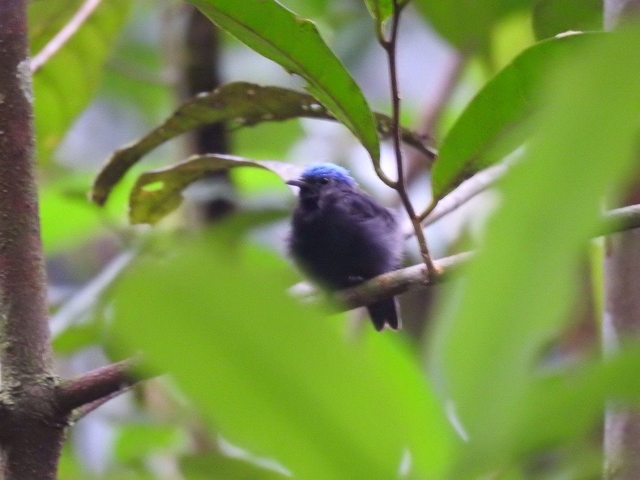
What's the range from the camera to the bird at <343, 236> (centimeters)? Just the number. 64.4
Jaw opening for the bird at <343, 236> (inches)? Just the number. 2.3
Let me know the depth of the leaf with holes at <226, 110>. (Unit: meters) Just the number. 0.520
